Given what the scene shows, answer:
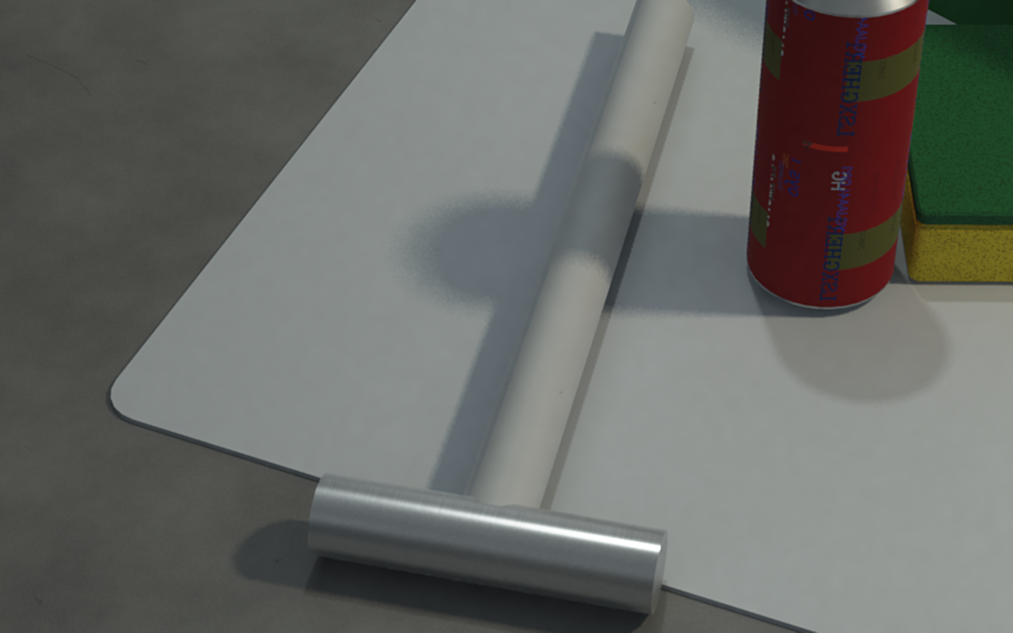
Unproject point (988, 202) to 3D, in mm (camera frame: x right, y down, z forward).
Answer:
(169, -40, 876)

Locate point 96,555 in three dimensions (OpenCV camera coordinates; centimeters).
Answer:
(-13.2, 7.7, 80.2)

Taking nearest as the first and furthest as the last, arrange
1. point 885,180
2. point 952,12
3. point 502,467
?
point 502,467 → point 885,180 → point 952,12

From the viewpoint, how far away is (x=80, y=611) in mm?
784

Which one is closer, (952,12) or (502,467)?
(502,467)

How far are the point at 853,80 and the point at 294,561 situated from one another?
0.785 feet

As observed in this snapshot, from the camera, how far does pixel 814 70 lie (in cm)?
81.3

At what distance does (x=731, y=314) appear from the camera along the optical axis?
0.883m

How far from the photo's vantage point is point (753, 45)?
3.292 ft

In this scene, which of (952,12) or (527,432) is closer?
(527,432)

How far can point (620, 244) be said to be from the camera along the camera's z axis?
34.95 inches

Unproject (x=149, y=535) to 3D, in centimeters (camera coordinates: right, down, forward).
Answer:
(-11.6, 7.1, 80.8)

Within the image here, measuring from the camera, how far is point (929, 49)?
944 millimetres

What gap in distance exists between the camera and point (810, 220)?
85.3 centimetres

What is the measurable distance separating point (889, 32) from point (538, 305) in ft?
0.496

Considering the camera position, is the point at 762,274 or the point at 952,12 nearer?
the point at 762,274

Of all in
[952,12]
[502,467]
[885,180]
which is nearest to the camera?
[502,467]

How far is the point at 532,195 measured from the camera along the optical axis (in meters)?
0.934

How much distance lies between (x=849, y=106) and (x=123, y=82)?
1.040 feet

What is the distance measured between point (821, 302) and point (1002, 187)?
0.252ft

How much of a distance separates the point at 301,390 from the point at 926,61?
272 mm

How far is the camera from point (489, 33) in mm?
1011
